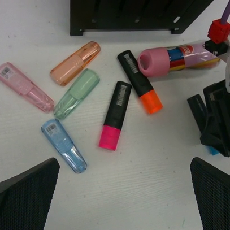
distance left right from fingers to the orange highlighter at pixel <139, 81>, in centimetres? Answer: 1.8 cm to the right.
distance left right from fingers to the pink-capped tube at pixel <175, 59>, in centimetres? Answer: 7.3 cm to the right.
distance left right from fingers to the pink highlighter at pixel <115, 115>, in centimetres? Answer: 1.9 cm to the left.
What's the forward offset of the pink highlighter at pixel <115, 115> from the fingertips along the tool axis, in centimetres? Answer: Approximately 15.8 cm.
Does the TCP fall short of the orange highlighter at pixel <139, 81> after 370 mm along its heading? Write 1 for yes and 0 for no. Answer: 0
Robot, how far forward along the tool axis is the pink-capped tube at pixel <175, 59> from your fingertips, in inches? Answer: Approximately 8.8 in.
